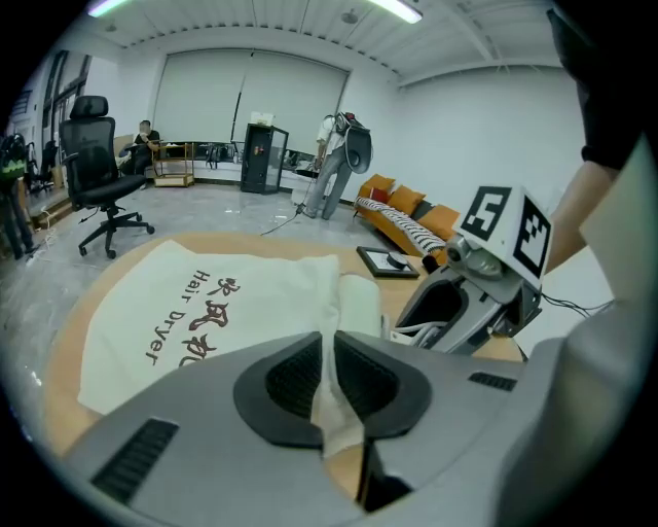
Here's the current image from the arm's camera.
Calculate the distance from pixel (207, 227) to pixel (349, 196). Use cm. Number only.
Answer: 264
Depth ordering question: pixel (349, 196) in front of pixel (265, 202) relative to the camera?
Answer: No.
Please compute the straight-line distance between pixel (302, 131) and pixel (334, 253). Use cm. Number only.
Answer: 306
